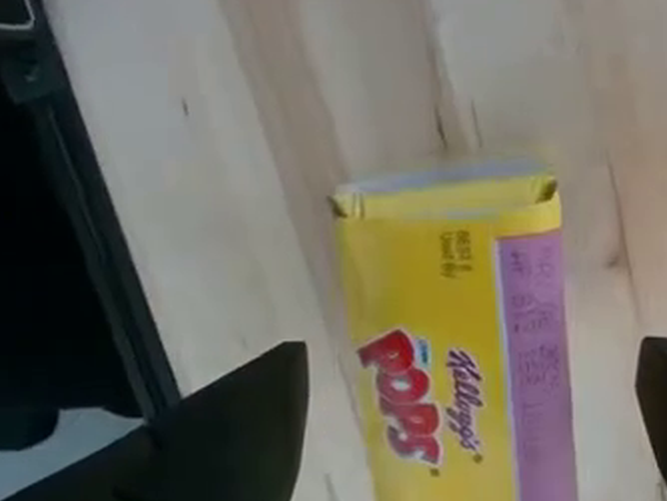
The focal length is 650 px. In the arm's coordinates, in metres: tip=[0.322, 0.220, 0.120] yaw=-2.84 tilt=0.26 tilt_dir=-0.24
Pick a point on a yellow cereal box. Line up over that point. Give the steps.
Yellow cereal box: pixel (462, 388)
Where the gripper would land: (491, 377)
Offset right in the picture: about -0.005 m
Offset up in the picture: about -0.002 m
Picture right, in the arm's axes = (cos(yaw), sin(yaw)) = (cos(-2.84), sin(-2.84)) = (-0.955, -0.297)
Picture up, in the arm's axes = (-sin(yaw), cos(yaw)) = (0.297, -0.955)
Move = offset right * picture right + offset up * picture up = -0.005 * (-0.955, -0.297) + (-0.002) * (0.297, -0.955) = (0.004, 0.003) m
Goal = tip + move = (0.322, 0.220) + (0.004, 0.003) = (0.326, 0.223) m
Distance to move = sqrt(0.004^2 + 0.003^2) = 0.005 m
Lined up already (within 0.02 m)? 0.005 < 0.02, so yes
